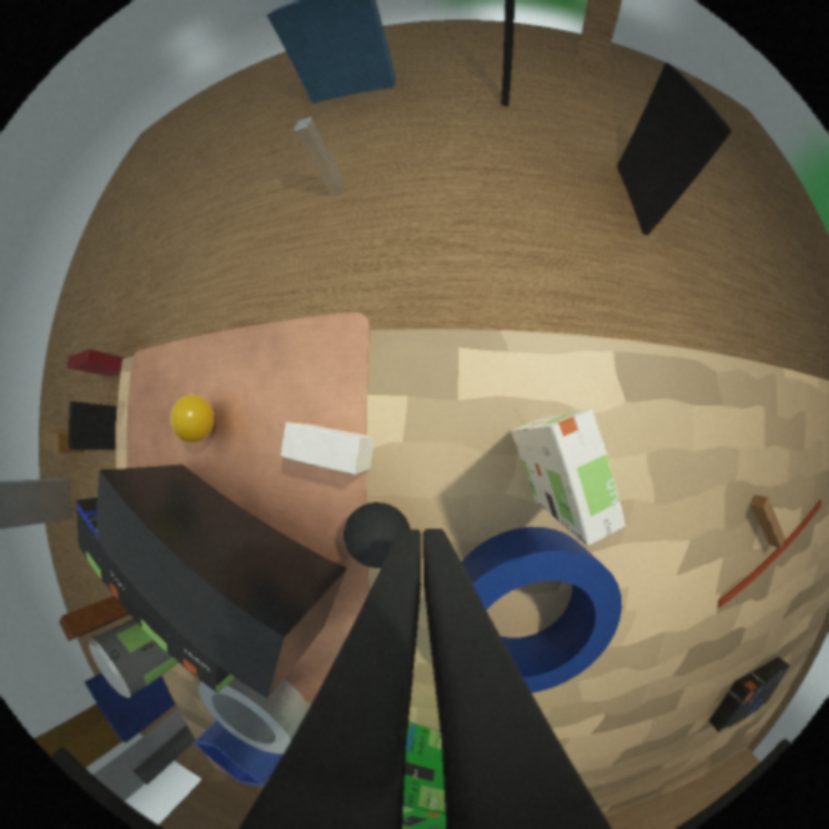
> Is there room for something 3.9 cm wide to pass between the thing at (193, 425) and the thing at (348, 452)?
yes
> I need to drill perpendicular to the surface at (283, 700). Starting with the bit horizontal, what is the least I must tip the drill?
approx. 0°
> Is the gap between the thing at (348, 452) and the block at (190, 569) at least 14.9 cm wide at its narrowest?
no
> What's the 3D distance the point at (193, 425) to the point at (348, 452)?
approx. 13.6 cm
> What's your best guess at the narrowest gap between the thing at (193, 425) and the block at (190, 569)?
approx. 3.3 cm
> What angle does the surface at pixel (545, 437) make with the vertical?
approx. 0°
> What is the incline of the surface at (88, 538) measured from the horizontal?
approx. 0°
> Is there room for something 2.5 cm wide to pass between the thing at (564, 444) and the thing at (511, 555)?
no
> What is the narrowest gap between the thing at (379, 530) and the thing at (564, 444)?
approx. 8.1 cm
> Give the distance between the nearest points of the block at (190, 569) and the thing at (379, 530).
approx. 2.6 cm
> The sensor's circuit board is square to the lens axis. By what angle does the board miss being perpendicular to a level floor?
approx. 81°
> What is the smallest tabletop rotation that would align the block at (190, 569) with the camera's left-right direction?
approx. 22°
